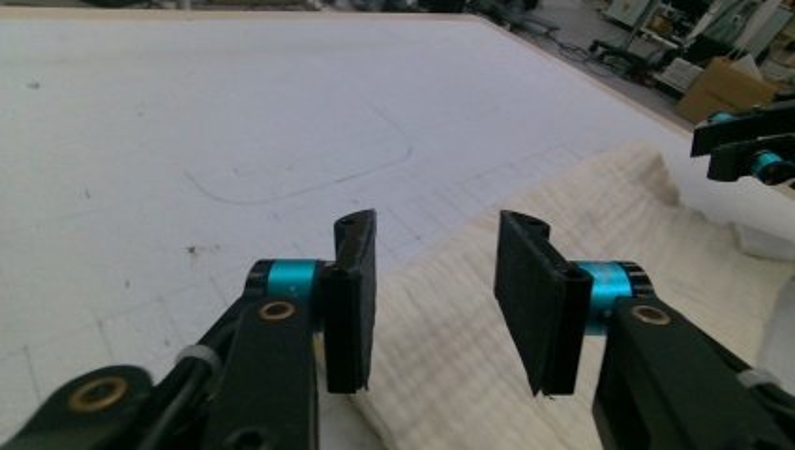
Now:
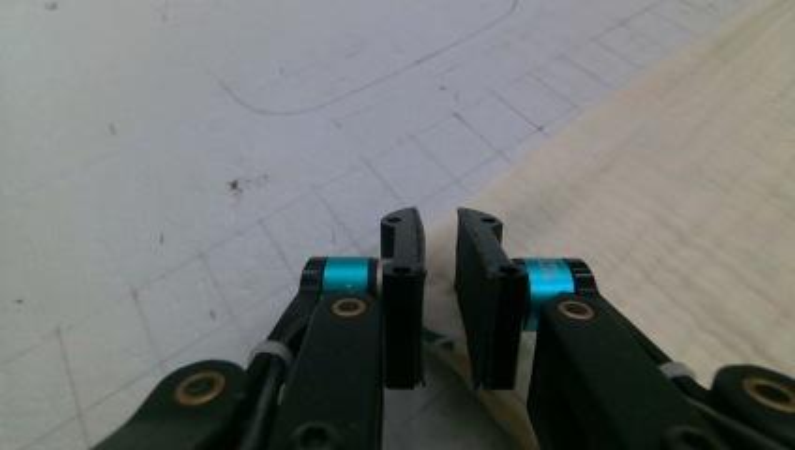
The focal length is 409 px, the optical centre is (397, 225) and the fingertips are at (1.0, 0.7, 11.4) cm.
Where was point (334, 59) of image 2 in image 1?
[277, 168]
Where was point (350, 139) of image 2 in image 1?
[285, 228]
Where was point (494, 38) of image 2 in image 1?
[393, 172]
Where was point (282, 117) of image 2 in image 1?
[234, 205]
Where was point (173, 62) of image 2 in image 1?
[146, 150]
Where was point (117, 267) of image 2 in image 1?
[84, 302]
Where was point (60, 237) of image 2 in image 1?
[32, 274]
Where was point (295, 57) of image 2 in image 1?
[247, 162]
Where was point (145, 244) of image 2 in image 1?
[111, 286]
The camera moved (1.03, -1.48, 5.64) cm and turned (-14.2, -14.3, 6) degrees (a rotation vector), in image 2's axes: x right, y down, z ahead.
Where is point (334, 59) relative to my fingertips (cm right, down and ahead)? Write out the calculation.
Match in image 1: (277, 168)
Lens distortion: small
Without the rotation = (277, 168) rotated by (14.2, 14.3, -6) degrees = (368, 72)
Shift in x = 368 - 334 = 34 px
Pixels from centre = 368 - 397 = -29 px
Depth = (focal length * move right - pixels from centre * move ahead) / shift = (409 * 1.03 - (-29) * 5.64) / 34 = (421.27 - (-163.56)) / 34 = 584.83 / 34 = 17.2 cm
Right of the camera = (x - centre x) * depth / focal length = (334 - 397) * 17.2 / 409 = -2.6 cm
Down from the camera = (y - centre y) * depth / focal length = (59 - 225) * 17.2 / 409 = -7.0 cm
Offset = (right, down, depth) - fingertips = (-2.6, -7.0, 17.2) - (1.0, 0.7, 11.4) = (-3.6, -7.7, 5.8) cm
If I closed now, would that point be between the fingertips? no
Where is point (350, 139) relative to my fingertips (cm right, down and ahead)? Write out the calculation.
Match in image 1: (285, 228)
Lens distortion: small
Without the rotation = (285, 228) rotated by (14.2, 14.3, -6) degrees = (384, 133)
Shift in x = 384 - 350 = 34 px
Pixels from centre = 384 - 397 = -13 px
Depth = (focal length * move right - pixels from centre * move ahead) / shift = (409 * 1.03 - (-13) * 5.64) / 34 = (421.27 - (-73.32)) / 34 = 494.59 / 34 = 14.5 cm
Right of the camera = (x - centre x) * depth / focal length = (350 - 397) * 14.5 / 409 = -1.7 cm
Down from the camera = (y - centre y) * depth / focal length = (139 - 225) * 14.5 / 409 = -3.0 cm
Offset = (right, down, depth) - fingertips = (-1.7, -3.0, 14.5) - (1.0, 0.7, 11.4) = (-2.7, -3.7, 3.1) cm
If I closed now, would that point be between the fingertips? no
